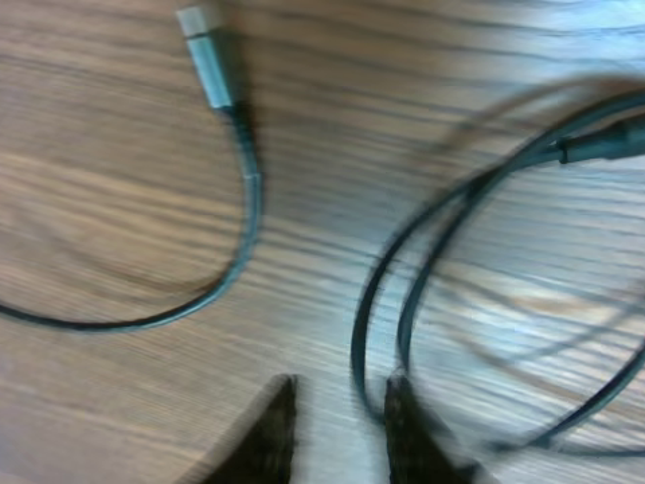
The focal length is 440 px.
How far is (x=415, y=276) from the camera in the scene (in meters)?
0.16

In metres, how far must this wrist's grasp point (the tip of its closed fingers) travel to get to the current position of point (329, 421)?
0.13

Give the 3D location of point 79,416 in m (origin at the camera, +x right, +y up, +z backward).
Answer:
(-0.153, -0.110, -0.281)

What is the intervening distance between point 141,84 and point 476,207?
12.2cm

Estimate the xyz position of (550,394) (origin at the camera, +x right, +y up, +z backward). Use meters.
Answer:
(0.090, -0.060, -0.167)

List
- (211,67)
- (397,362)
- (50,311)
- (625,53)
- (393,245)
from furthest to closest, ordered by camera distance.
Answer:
(50,311), (397,362), (393,245), (211,67), (625,53)

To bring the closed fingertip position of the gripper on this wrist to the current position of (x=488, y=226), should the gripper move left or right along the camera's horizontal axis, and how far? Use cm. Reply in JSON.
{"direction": "right", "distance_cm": 5.1}

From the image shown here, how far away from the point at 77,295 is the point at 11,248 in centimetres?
3.8

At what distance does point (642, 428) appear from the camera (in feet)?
0.53

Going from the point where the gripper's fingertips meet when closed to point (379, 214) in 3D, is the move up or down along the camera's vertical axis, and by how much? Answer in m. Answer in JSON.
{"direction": "up", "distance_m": 0.043}

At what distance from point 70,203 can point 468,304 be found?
0.557 feet

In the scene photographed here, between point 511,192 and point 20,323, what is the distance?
26.0 cm

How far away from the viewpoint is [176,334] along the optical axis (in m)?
0.21

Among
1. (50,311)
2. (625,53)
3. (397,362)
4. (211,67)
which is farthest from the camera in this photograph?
(50,311)

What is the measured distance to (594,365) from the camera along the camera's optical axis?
155 mm

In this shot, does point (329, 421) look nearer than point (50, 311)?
Yes

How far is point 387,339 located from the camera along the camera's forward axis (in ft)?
0.58

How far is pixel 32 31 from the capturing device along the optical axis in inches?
6.18

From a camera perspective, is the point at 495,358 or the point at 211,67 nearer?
the point at 211,67

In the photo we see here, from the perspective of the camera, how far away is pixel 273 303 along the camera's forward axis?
7.30 inches

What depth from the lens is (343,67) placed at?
13.1 centimetres

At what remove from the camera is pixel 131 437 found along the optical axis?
276 mm

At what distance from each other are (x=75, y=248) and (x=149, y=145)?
7.3 cm

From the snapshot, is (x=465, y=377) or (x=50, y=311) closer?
(x=465, y=377)

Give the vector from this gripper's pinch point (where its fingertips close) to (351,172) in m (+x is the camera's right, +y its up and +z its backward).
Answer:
(0.006, 0.057, -0.052)

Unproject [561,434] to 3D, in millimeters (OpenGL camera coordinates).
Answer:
(99, -80, -175)

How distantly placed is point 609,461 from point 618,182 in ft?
0.41
